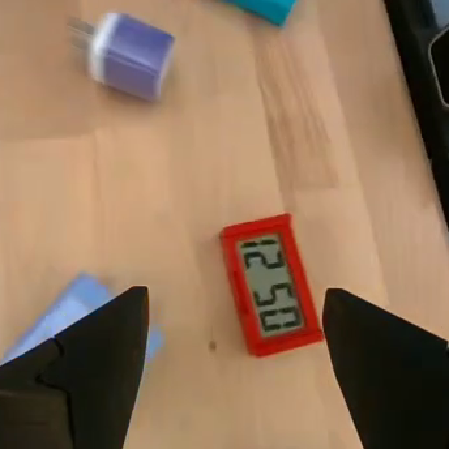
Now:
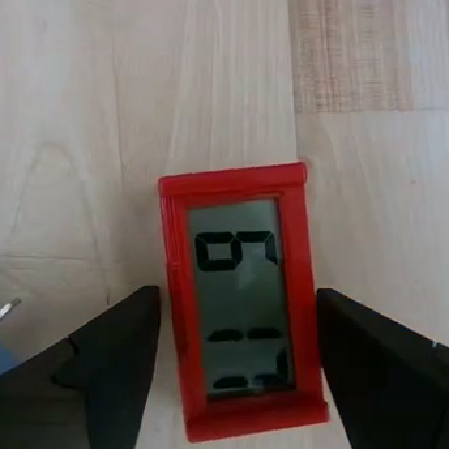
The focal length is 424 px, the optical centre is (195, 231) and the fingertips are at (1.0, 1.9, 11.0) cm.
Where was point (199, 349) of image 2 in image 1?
[254, 310]
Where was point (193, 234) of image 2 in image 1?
[242, 253]
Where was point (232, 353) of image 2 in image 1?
[271, 312]
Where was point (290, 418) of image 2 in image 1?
[303, 341]
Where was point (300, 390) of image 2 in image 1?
[308, 329]
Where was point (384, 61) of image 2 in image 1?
[322, 166]
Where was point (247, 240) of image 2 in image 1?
[268, 255]
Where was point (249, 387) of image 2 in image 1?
[282, 328]
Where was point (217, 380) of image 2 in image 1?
[266, 326]
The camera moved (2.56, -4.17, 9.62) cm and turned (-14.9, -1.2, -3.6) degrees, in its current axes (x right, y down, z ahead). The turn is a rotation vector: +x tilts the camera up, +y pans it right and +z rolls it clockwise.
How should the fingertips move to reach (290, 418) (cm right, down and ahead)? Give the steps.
In image 1: (303, 341)
Lens distortion: small
Without the rotation = (303, 341) rotated by (14.9, 1.2, 3.6) degrees = (305, 235)
Shift in y = 235 − 418 = -183 px
Pixels from centre = 235 − 231 = 4 px
Depth = (focal length × move down − pixels from centre × move ahead) / shift = (424 × (-4.17) − 4 × 9.62) / (-183) = (-1768.08 − 38.48) / (-183) = -1806.56 / (-183) = 9.9 cm
Right of the camera = (x − centre x) × depth / focal length = (290 − 195) × 9.9 / 424 = 2.2 cm
Down from the camera = (y − centre y) × depth / focal length = (418 − 231) × 9.9 / 424 = 4.4 cm
Offset = (right, down, depth) − fingertips = (2.2, 4.4, 9.9) − (1.0, 1.9, 11.0) = (1.2, 2.5, -1.1) cm
Would closing now pinch that exact spot? no
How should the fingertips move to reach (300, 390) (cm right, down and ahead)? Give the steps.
In image 1: (308, 329)
Lens distortion: small
Without the rotation = (308, 329) rotated by (14.9, 1.2, 3.6) degrees = (312, 224)
Shift in y = 224 − 390 = -166 px
Pixels from centre = 224 − 231 = -7 px
Depth = (focal length × move down − pixels from centre × move ahead) / shift = (424 × (-4.17) − (-7) × 9.62) / (-166) = (-1768.08 − (-67.34)) / (-166) = -1700.74 / (-166) = 10.2 cm
Right of the camera = (x − centre x) × depth / focal length = (300 − 195) × 10.2 / 424 = 2.5 cm
Down from the camera = (y − centre y) × depth / focal length = (390 − 231) × 10.2 / 424 = 3.8 cm
Offset = (right, down, depth) − fingertips = (2.5, 3.8, 10.2) − (1.0, 1.9, 11.0) = (1.5, 1.9, -0.8) cm
Would closing now pinch that exact spot? maybe
